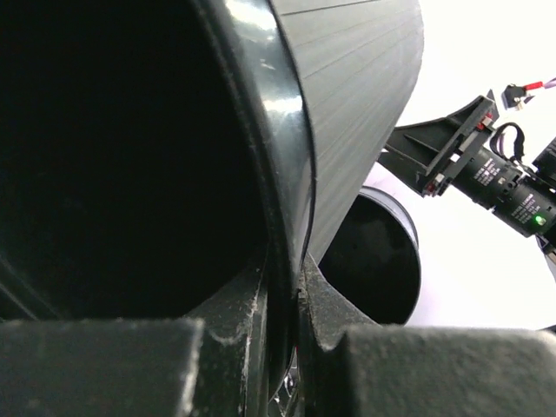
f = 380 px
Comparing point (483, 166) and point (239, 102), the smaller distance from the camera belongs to point (239, 102).
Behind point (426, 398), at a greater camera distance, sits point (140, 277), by 19cm.
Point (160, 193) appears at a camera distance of 22cm.
